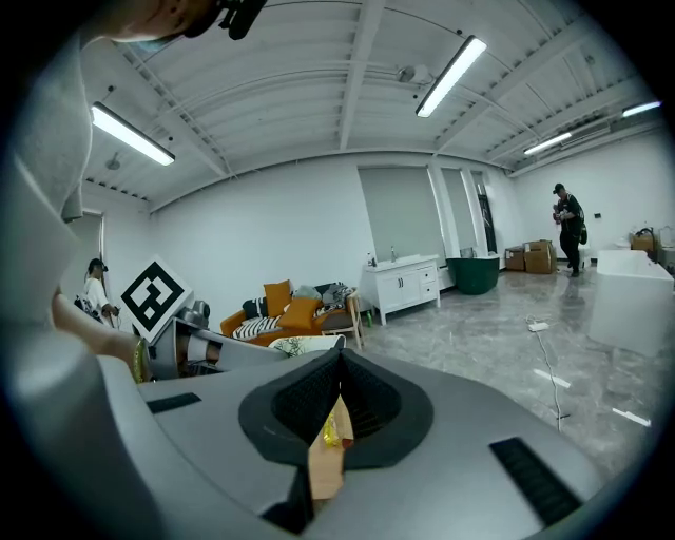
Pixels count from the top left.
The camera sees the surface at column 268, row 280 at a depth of 8 feet.
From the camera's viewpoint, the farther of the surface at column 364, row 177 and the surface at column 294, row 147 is the surface at column 364, row 177.
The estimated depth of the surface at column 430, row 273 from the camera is 7 feet.
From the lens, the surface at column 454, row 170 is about 9 feet away.
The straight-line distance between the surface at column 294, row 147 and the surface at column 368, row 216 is 5 feet.
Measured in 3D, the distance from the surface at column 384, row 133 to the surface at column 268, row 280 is 10 feet.
